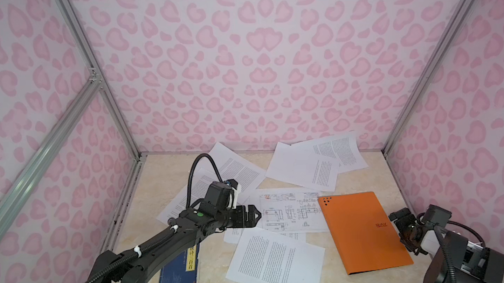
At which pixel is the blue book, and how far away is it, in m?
(179, 279), 0.854 m
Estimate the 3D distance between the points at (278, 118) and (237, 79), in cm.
24.6
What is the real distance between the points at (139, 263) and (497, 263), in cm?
63.7
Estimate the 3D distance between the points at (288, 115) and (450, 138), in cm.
58.2
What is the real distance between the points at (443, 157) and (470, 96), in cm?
21.4
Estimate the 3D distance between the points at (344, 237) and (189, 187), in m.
0.608
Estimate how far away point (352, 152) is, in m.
1.226
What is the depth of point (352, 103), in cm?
107.5
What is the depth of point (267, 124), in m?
1.152
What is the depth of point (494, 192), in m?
0.739
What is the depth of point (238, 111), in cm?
110.0
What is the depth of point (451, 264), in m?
0.456
